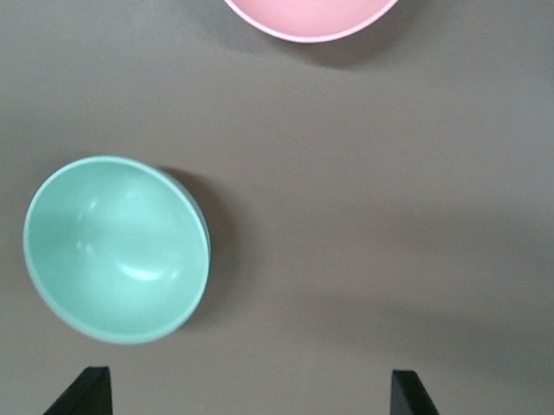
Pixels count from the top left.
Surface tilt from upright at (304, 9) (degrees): 53
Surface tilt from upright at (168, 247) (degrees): 83
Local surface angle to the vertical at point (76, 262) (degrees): 33
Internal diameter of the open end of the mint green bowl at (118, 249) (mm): 126
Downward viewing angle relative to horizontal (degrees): 75
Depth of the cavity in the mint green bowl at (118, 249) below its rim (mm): 48
